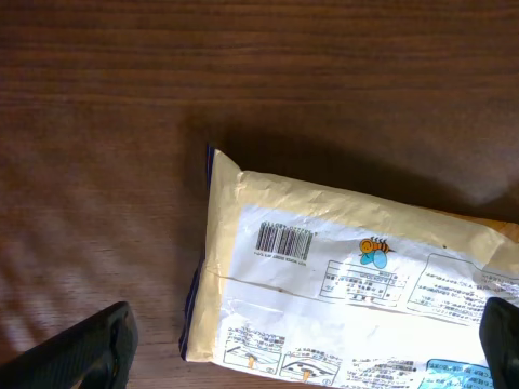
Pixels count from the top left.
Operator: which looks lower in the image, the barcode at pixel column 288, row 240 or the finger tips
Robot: The finger tips are lower in the image.
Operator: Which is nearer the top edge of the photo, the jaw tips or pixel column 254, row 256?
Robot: Pixel column 254, row 256 is nearer the top of the photo than the jaw tips.
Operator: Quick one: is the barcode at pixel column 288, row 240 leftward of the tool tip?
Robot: Yes
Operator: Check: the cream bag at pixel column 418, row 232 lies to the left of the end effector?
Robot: No
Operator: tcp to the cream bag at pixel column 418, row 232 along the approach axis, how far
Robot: Something like 7.4 cm.
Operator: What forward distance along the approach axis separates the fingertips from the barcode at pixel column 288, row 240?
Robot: 6.9 cm forward.
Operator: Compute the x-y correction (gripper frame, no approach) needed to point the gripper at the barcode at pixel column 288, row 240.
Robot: You'd move 1.1 cm left and 2.0 cm down.
